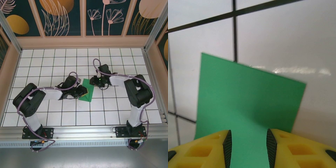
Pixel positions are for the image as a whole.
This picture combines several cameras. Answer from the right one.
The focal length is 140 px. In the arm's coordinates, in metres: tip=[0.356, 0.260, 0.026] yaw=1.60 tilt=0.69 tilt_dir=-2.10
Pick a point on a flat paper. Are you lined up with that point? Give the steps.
Flat paper: pixel (250, 94)
Going straight down, the gripper lands at: (259, 129)
Error right in the image ≈ -0.006 m
Error up in the image ≈ 0.026 m
Image right, in the arm's axes = (cos(yaw), sin(yaw)) = (cos(1.60), sin(1.60)) = (-0.029, 1.000)
Image up, in the arm's axes = (-sin(yaw), cos(yaw)) = (-1.000, -0.029)
Move = error right × image right + error up × image up = -0.006 × (-0.029, 1.000) + 0.026 × (-1.000, -0.029) = (-0.026, -0.007) m
Goal = tip + move = (0.356, 0.260) + (-0.026, -0.007) = (0.330, 0.253) m
Distance to move = √((-0.026)² + (-0.007)²) = 0.027 m
Lined up (within 0.02 m)? 0.027 ≥ 0.02, so no
